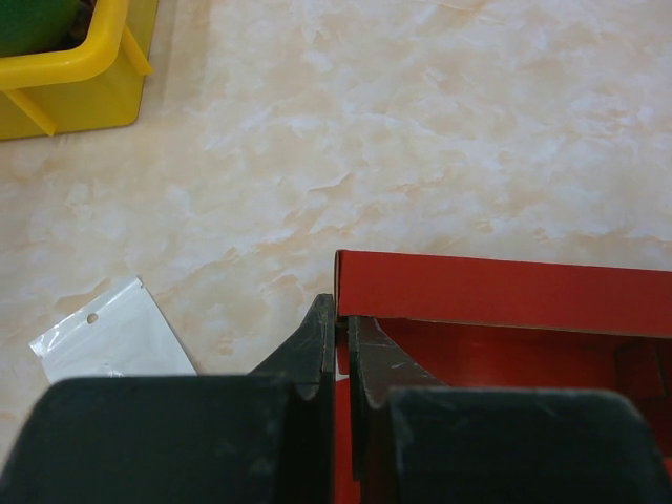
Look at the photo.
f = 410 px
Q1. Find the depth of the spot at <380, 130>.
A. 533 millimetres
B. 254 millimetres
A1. B. 254 millimetres

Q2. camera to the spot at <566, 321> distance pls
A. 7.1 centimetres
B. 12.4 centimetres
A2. B. 12.4 centimetres

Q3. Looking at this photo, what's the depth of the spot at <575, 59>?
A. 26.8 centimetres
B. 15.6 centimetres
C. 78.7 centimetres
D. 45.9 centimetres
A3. A. 26.8 centimetres

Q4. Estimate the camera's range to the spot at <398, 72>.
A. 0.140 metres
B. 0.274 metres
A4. B. 0.274 metres

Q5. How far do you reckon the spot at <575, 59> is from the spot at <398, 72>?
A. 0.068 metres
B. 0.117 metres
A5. B. 0.117 metres

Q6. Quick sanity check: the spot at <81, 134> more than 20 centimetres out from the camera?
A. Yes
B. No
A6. A. Yes

